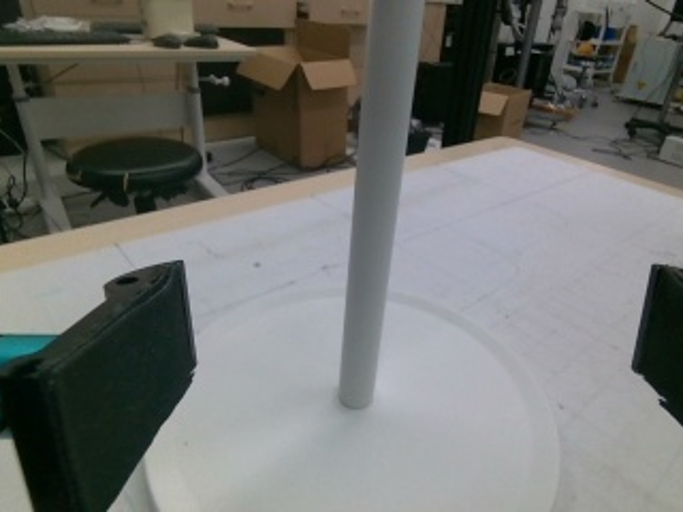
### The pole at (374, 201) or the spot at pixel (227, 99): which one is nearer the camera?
the pole at (374, 201)

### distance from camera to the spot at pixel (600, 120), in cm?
398.5 cm

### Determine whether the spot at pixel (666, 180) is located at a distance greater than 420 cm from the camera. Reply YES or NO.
NO

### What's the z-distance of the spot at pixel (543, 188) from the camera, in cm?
56.8 cm

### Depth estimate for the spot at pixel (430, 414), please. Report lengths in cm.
23.7 cm

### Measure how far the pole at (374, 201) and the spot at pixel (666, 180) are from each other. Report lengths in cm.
326.7 cm

